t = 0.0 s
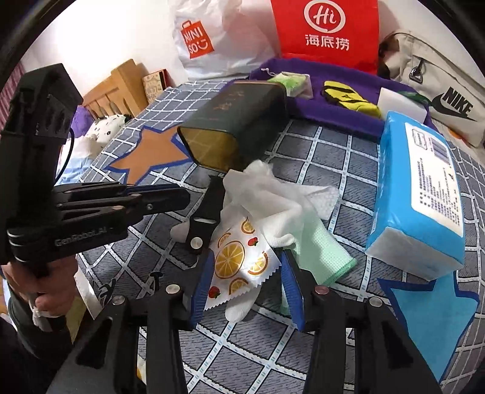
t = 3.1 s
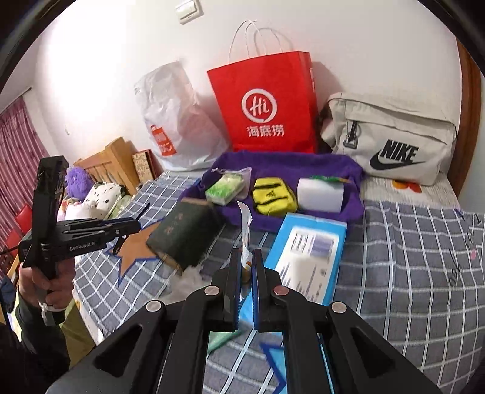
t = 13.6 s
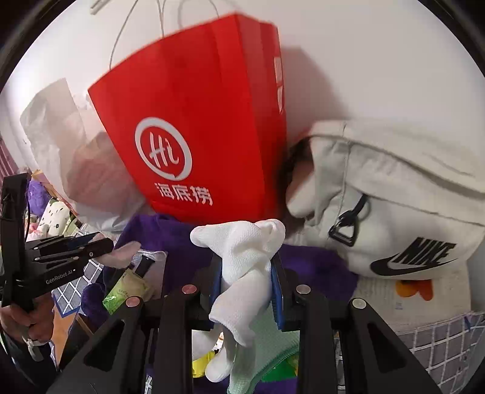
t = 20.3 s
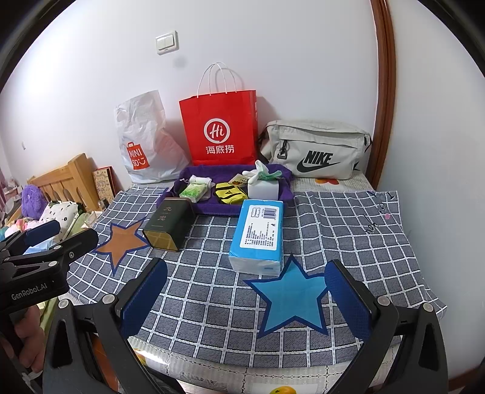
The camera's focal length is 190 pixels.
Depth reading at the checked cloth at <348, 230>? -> 389 mm
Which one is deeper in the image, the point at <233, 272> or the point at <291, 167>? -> The point at <291, 167>
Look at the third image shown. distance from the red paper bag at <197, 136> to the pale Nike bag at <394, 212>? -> 201 mm
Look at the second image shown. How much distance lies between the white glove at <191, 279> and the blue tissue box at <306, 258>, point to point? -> 167 mm
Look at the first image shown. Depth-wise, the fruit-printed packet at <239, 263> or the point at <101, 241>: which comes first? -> The point at <101, 241>
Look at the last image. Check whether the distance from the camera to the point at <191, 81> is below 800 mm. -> Yes
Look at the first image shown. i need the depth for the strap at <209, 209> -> 170 mm
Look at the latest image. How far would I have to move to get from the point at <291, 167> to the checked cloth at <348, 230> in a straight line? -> 274 mm
